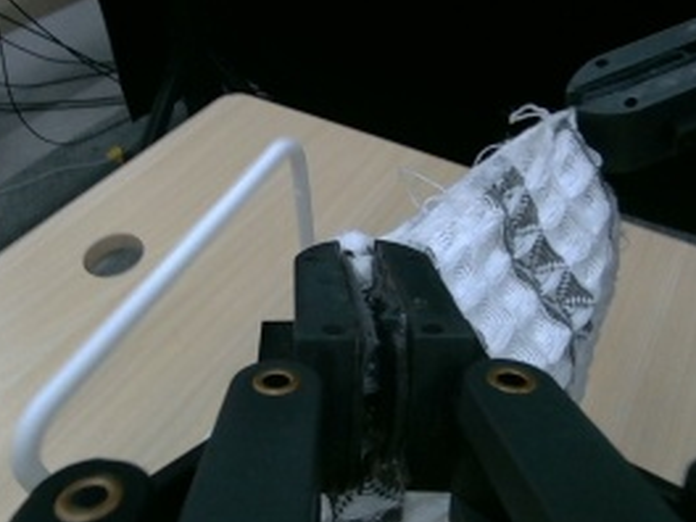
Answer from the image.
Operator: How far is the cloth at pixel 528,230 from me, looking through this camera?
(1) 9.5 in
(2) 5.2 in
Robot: 2
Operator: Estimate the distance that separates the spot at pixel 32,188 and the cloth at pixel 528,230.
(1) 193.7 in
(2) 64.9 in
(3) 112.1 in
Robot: 2
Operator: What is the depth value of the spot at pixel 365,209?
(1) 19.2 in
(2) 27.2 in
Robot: 1
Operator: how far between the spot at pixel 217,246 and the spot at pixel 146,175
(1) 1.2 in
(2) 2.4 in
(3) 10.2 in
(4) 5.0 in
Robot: 4
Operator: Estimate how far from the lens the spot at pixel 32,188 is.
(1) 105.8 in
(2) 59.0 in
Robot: 2
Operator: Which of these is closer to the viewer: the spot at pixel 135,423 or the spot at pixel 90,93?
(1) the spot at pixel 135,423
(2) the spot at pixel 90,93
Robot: 1
